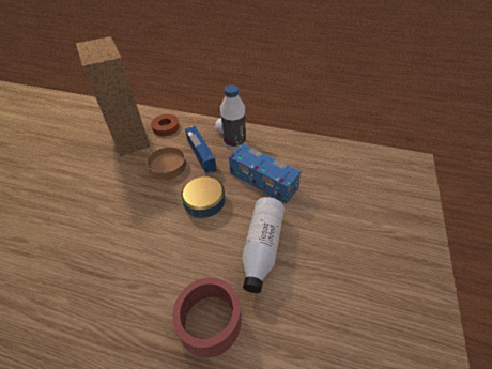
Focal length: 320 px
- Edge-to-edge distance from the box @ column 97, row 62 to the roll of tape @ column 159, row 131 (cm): 2.1
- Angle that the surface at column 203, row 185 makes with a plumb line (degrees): 90
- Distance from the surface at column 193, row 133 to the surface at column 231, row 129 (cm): 9.7
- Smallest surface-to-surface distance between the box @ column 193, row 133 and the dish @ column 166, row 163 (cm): 2.6
